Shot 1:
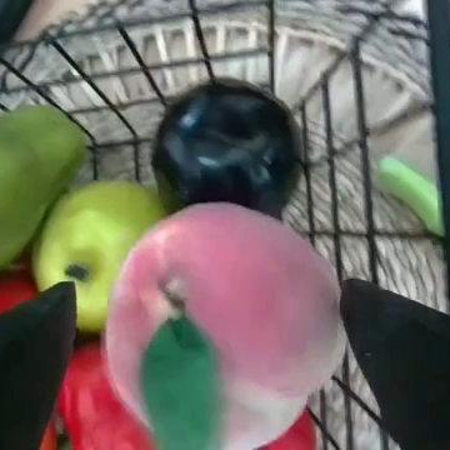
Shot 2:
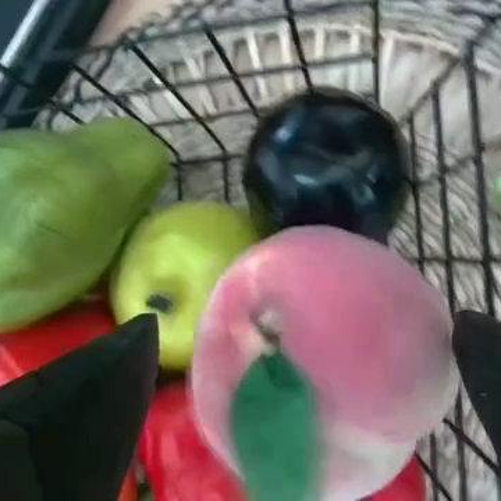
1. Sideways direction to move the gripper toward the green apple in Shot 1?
Left
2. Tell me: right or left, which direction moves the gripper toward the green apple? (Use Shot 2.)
Left
